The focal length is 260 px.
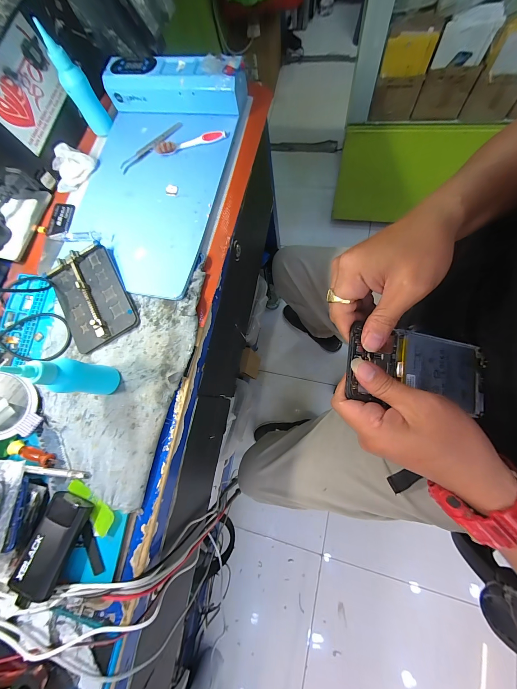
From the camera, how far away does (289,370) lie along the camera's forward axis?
110.4cm

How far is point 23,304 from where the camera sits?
14.22 inches

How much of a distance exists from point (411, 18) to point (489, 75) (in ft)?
0.795

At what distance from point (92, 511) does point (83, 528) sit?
0.073ft

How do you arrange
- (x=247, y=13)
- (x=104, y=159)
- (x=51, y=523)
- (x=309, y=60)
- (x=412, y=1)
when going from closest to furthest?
(x=51, y=523) → (x=104, y=159) → (x=412, y=1) → (x=247, y=13) → (x=309, y=60)

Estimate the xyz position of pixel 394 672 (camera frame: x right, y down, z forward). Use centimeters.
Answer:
(60.8, 146.9, 115.1)

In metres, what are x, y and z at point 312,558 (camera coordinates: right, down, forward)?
(0.197, 0.787, 0.943)

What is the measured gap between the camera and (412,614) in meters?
1.338

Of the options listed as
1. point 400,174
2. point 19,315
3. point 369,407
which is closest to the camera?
point 369,407

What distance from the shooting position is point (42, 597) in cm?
25.4

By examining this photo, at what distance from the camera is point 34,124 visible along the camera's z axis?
1.192 ft

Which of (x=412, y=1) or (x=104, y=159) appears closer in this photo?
(x=104, y=159)

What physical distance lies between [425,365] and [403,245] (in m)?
0.118

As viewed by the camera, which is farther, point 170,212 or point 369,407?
point 170,212

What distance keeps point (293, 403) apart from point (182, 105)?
953 millimetres

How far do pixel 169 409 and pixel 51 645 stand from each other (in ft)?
0.857

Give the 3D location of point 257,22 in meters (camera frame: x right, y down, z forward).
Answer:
(-0.003, -1.539, 1.229)

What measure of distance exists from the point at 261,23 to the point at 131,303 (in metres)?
1.743

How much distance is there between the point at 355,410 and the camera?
0.705 ft

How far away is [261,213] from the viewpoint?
596 mm

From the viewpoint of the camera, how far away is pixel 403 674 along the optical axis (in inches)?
45.61

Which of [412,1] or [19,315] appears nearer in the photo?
[19,315]

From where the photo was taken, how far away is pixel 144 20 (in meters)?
0.538
